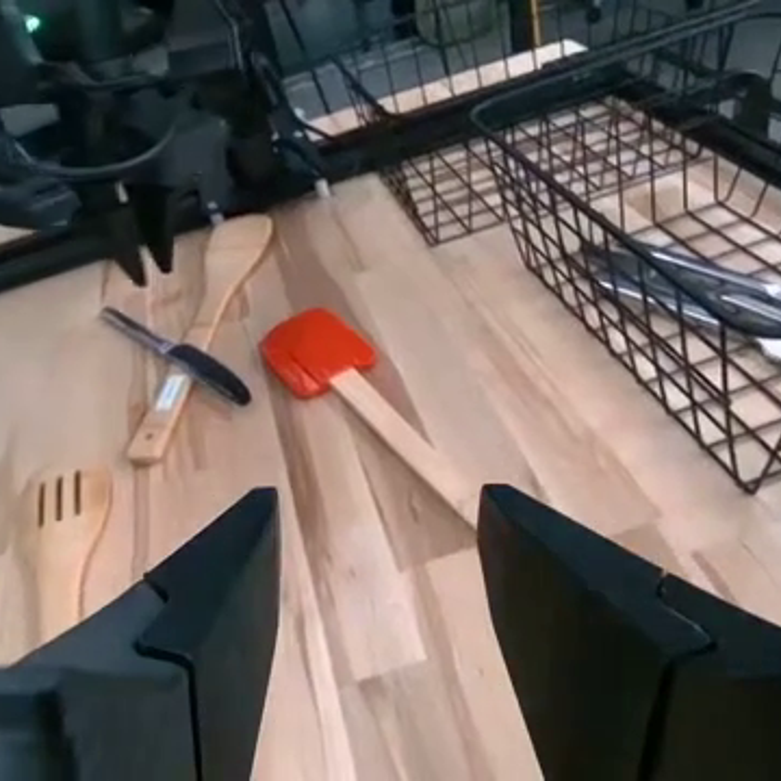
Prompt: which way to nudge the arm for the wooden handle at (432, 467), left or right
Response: Right.

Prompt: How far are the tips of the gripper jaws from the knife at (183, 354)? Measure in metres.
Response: 0.438 metres.

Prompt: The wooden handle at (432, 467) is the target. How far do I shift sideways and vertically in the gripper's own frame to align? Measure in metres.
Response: 0.051 metres right; 0.125 metres down.

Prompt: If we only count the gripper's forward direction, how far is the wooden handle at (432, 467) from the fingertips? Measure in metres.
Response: 0.263 metres.

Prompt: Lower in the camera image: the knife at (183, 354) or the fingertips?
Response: The fingertips.

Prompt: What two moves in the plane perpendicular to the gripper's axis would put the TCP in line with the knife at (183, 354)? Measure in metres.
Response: 0.117 metres left; 0.104 metres down.

